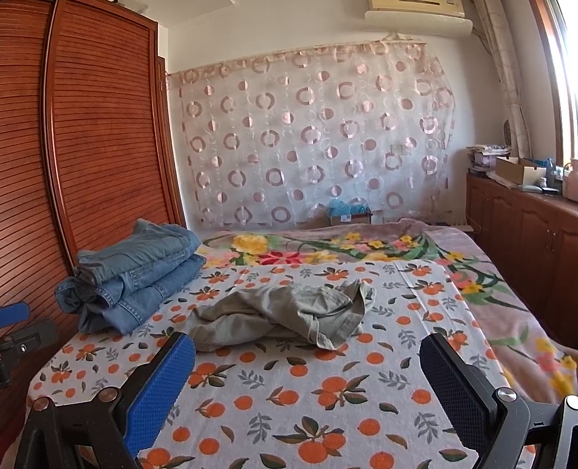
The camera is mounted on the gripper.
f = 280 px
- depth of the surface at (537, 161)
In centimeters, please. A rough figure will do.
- 128 cm.
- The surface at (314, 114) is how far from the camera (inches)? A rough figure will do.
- 79 in.
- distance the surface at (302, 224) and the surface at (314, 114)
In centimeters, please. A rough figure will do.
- 88 cm.
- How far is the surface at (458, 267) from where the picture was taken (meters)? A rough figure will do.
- 0.99 m.
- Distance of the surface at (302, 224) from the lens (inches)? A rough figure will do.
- 90 in.
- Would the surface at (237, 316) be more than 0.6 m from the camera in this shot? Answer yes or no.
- No.
